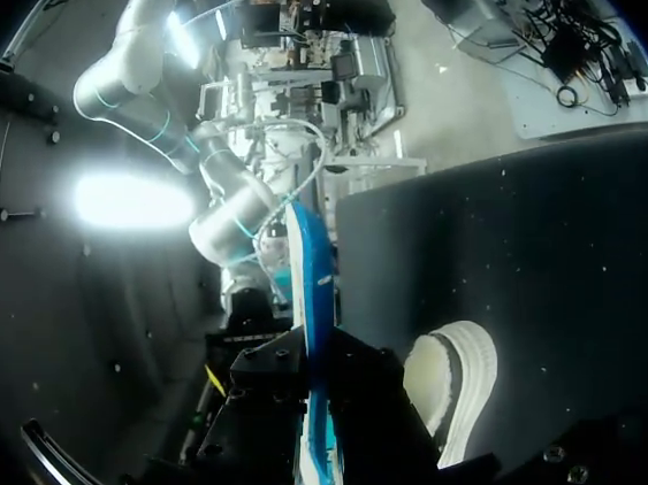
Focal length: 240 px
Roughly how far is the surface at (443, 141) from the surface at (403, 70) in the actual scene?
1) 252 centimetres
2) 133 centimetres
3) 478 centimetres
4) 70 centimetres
4

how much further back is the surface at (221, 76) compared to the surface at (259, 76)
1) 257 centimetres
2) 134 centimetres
1

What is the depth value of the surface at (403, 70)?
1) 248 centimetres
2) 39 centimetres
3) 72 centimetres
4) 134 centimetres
4

